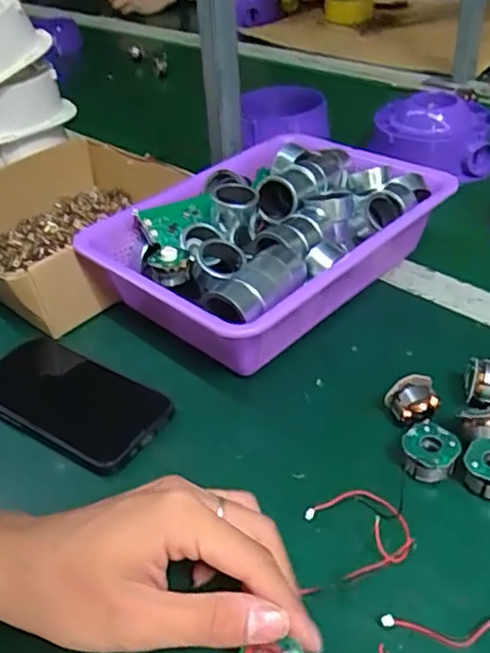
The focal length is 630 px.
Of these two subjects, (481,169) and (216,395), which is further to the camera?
(481,169)

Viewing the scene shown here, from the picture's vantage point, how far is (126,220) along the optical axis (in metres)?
0.507

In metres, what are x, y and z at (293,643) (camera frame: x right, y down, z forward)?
(0.021, 0.140, 0.280)

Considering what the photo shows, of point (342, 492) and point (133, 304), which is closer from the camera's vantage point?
point (342, 492)

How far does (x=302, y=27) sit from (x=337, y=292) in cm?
75.1

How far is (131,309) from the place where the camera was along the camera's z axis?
0.523m

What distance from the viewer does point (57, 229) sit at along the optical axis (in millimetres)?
598

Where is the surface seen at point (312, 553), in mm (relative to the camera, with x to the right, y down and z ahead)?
(37, 125, 350)

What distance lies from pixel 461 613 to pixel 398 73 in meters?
0.758

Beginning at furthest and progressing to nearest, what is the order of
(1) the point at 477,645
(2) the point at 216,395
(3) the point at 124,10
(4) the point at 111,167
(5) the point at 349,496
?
(3) the point at 124,10 > (4) the point at 111,167 > (2) the point at 216,395 > (5) the point at 349,496 > (1) the point at 477,645

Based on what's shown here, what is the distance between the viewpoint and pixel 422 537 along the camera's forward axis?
0.356 m

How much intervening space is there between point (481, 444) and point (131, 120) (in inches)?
41.82

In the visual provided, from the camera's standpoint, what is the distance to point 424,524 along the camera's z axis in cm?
36.2

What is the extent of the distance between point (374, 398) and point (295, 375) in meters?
0.059

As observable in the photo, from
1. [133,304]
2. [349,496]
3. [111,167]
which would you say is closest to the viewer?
[349,496]

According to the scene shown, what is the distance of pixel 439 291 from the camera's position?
1.740ft

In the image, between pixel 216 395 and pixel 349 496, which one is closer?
pixel 349 496

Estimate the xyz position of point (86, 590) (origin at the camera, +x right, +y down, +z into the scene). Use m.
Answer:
(-0.067, 0.112, 0.267)

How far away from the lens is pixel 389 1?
3.604 ft

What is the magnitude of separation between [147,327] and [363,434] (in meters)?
0.196

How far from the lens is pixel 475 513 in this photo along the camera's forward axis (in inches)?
14.49

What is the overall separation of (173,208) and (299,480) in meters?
0.249

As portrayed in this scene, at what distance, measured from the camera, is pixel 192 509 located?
11.23 inches
